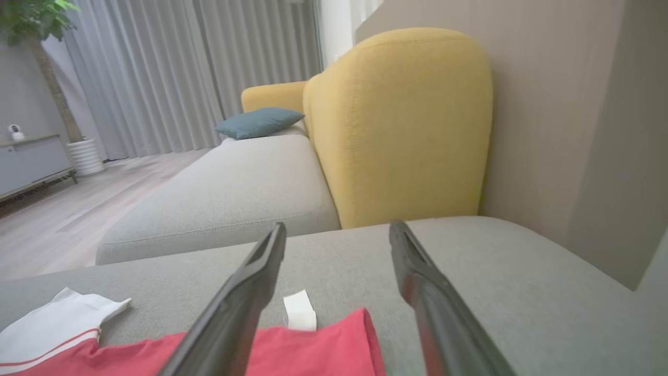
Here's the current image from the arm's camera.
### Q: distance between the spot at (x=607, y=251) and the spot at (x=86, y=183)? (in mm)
3503 mm

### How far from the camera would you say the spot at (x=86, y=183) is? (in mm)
2418 mm

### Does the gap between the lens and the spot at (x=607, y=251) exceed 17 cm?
yes

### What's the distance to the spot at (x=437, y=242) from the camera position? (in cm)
36.4 cm

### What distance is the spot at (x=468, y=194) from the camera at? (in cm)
54.2 cm

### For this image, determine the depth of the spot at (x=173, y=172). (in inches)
95.2 in

